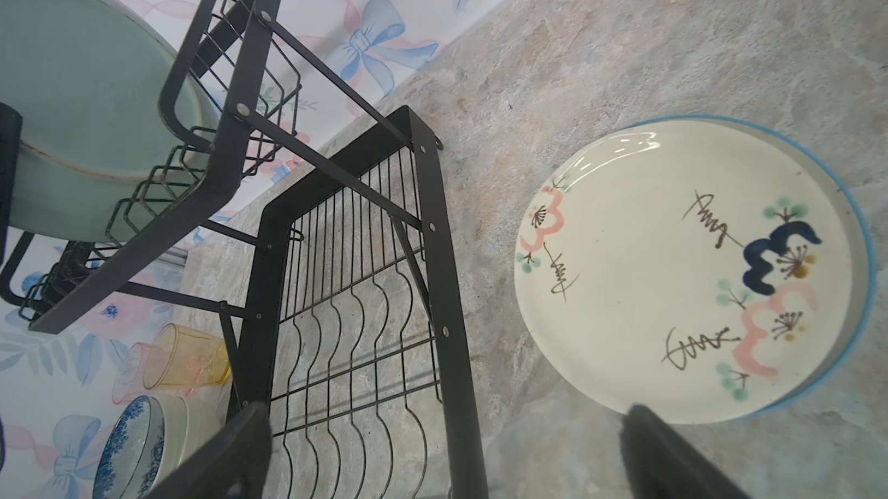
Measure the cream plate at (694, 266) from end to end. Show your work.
True span ≈ 19.7 cm
Endpoints: (640, 125), (745, 414)
Span in the image = sqrt((745 - 640)^2 + (414 - 125)^2) = 307 px
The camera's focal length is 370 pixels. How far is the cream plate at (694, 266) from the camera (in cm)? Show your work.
Depth = focal length * true span / span in the image = 370 * 19.7 / 307 = 23.7 cm
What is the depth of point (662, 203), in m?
0.28
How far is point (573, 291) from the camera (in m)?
0.29
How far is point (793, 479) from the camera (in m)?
0.20
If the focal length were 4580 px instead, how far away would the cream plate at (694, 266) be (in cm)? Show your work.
Depth = focal length * true span / span in the image = 4580 * 19.7 / 307 = 293.9 cm
